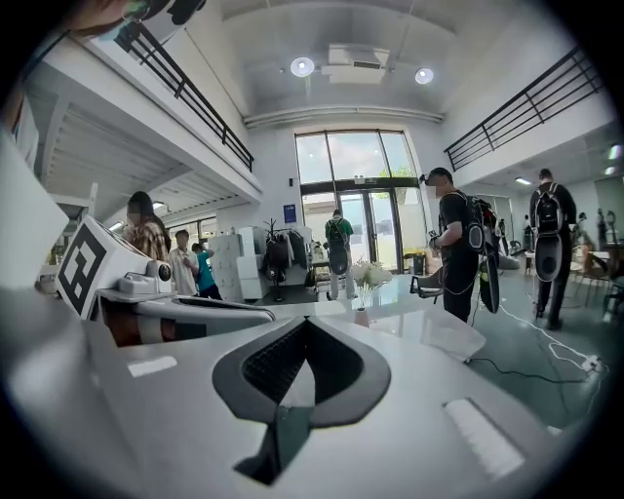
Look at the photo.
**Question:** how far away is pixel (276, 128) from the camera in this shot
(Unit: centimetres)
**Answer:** Its depth is about 347.0 centimetres.

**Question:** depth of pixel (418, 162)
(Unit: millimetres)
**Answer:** Estimated at 3155 millimetres.

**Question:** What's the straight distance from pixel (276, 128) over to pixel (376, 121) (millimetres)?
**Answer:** My estimate is 2862 millimetres.

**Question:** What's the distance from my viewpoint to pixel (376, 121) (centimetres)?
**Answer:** It's 324.4 centimetres away.

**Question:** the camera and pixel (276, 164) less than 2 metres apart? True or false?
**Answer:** False

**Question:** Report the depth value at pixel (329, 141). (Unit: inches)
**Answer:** 143.9 inches or so.

